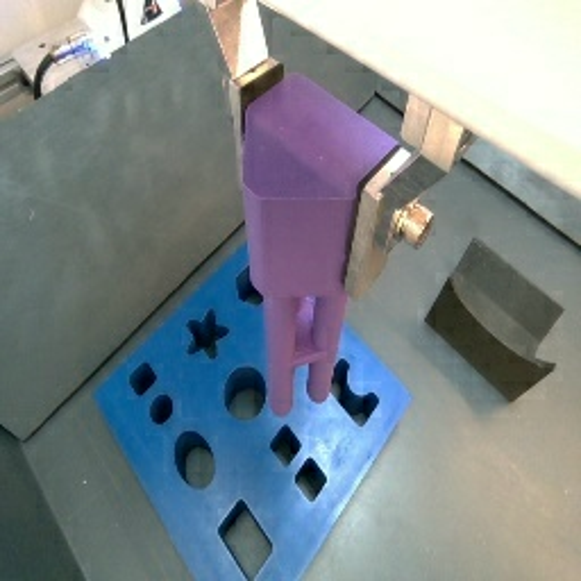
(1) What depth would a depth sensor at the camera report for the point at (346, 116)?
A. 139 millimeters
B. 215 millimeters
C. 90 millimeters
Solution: A
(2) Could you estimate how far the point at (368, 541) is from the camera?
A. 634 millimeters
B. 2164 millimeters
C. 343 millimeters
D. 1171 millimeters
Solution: C
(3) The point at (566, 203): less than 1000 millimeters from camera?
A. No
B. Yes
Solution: B
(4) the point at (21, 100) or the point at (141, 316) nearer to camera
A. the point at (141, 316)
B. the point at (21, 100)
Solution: A
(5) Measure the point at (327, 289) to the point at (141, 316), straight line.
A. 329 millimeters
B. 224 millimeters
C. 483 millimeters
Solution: A
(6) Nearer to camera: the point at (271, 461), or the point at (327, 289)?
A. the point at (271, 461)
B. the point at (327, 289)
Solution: B
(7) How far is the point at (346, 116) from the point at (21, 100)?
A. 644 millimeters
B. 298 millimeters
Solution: A
